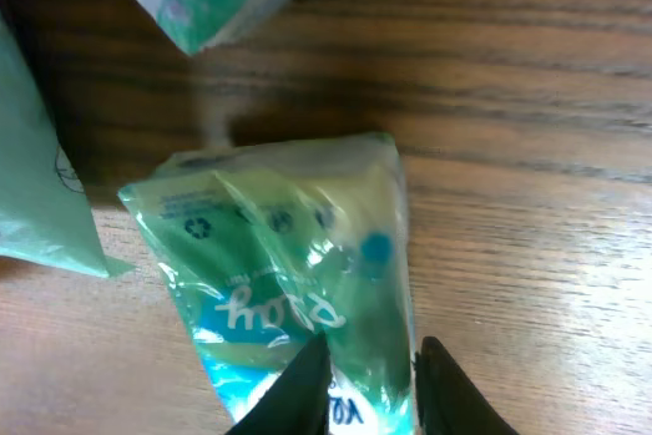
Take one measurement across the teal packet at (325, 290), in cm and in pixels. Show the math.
Real size ~ 5.1 cm
Edge pixels: (176, 305), (407, 282)
Size in the image = sqrt((407 - 176)**2 + (305 - 282)**2) = 232 px
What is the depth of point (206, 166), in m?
0.082
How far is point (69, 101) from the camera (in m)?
0.103
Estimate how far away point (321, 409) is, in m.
0.079
